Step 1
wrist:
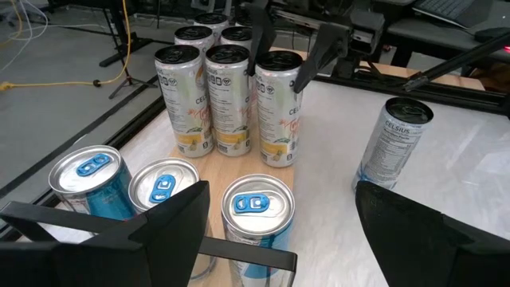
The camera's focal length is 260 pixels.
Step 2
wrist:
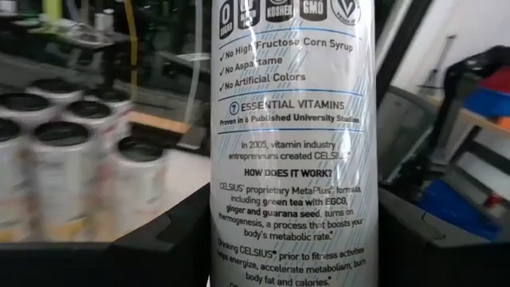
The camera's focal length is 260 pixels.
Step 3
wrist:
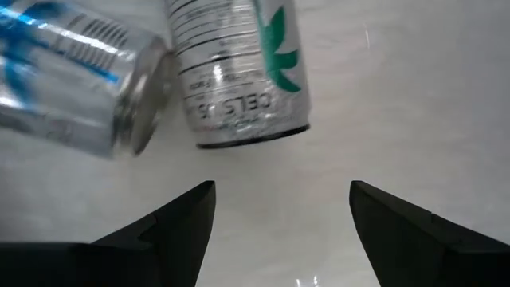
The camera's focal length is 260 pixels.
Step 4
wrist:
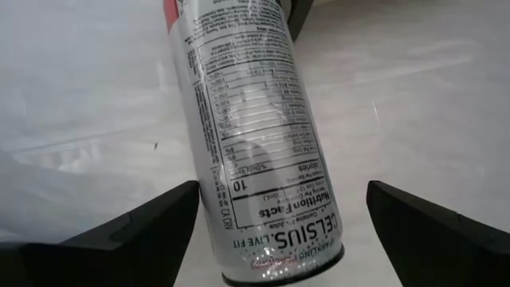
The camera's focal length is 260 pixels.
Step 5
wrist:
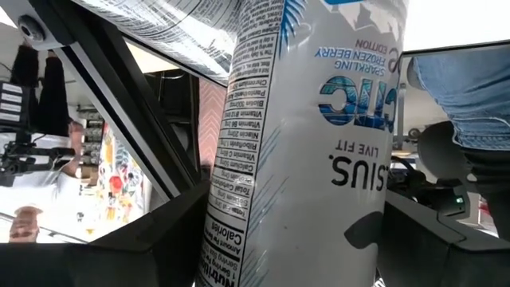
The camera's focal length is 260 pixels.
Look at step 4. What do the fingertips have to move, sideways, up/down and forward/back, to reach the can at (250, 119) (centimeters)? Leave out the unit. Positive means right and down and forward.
(-1.2, -3.3, -0.8)
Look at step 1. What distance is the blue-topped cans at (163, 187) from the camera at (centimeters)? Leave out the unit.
18.7
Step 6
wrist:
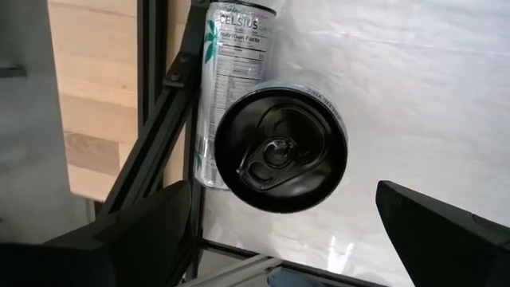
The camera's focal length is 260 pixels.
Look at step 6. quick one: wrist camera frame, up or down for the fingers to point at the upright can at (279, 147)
up
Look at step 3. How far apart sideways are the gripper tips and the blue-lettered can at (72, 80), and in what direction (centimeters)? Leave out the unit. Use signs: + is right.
-7.2
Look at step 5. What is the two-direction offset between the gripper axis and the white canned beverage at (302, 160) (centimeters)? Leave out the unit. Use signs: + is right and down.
(0.2, -2.8)
